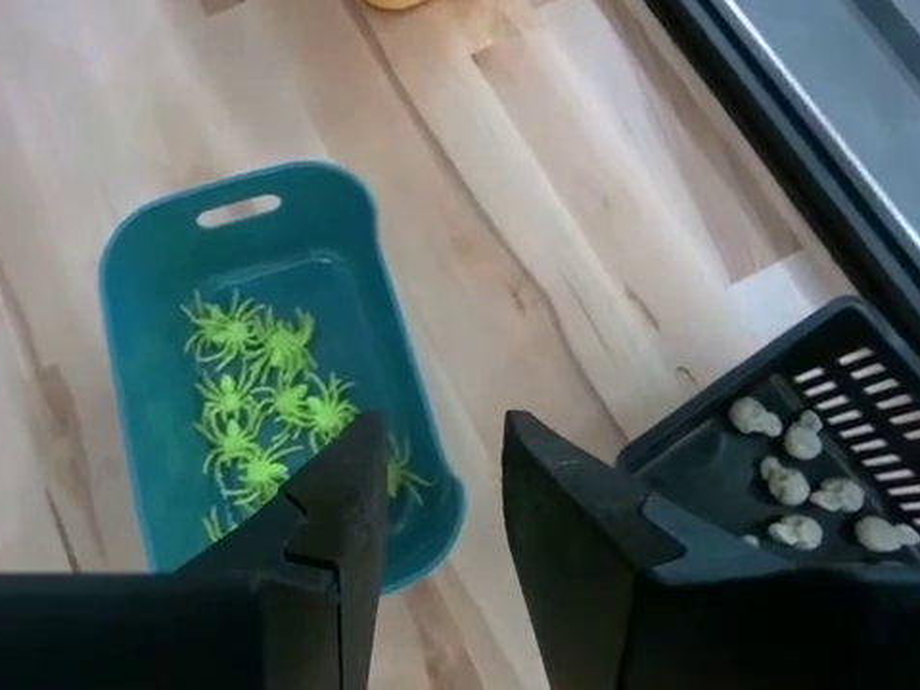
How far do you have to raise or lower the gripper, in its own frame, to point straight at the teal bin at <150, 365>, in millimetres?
39mm down
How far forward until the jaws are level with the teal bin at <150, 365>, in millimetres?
127mm
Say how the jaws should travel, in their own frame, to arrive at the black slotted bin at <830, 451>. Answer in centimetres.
16.8cm to the right / 7.7cm down / 12.7cm forward
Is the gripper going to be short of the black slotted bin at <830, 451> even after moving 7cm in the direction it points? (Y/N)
Y
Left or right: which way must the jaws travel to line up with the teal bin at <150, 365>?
left
